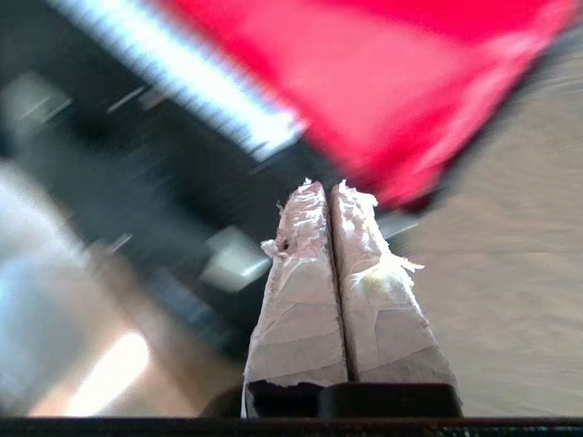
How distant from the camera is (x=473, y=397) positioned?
0.44 meters

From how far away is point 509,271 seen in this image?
0.33m

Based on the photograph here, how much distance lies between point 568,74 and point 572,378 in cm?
28.8

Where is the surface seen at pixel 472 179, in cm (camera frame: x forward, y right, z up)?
(30.6, 14.2, 3.0)

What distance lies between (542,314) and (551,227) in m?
0.09

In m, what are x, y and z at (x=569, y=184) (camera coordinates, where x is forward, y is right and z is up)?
(0.277, 0.199, 0.025)

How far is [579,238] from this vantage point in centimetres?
29.4

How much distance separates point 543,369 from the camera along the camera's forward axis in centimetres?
37.5

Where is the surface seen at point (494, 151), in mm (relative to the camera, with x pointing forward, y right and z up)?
(287, 150, 50)

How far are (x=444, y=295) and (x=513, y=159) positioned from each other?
0.15m

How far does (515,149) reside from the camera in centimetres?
28.0

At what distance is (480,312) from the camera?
372mm

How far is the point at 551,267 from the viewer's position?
0.32 metres

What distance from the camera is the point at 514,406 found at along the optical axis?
0.42m

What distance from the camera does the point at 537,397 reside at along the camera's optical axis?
1.307 feet

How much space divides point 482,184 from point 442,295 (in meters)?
0.13

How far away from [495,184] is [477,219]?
3.5 cm

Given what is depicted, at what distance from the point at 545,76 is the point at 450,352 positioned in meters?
0.29
